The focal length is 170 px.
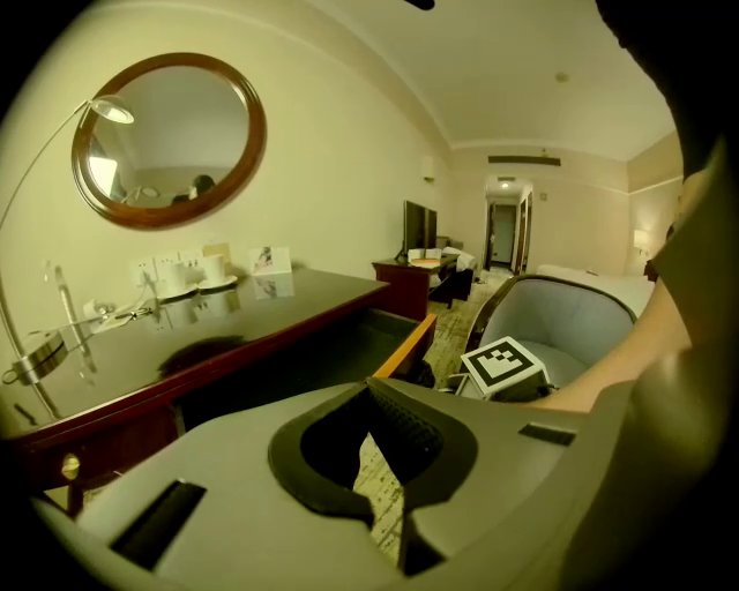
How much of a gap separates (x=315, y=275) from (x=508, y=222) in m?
5.580

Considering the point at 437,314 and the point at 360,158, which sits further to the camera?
the point at 437,314

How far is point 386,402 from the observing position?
3.27 inches

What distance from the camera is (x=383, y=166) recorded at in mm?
1242

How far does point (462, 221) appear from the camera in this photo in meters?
3.081

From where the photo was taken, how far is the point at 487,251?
4.019m

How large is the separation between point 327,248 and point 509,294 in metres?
0.984

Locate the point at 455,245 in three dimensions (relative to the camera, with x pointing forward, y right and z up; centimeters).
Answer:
(279.1, 155.0, 84.8)

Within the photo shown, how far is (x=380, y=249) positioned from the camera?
138.3 cm

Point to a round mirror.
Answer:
(170,139)

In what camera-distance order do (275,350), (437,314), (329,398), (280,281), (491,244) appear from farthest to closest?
(491,244) → (437,314) → (280,281) → (275,350) → (329,398)

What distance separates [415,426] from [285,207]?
0.922m

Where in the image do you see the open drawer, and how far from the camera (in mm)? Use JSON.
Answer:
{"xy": [346, 358], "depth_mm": 330}

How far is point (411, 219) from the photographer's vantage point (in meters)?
1.358

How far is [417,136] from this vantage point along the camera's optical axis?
160.3 centimetres

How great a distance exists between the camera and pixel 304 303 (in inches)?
14.60

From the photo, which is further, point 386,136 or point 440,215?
point 440,215

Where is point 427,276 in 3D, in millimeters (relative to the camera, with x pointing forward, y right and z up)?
(1092, 397, 112)

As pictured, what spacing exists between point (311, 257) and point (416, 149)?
185.4cm
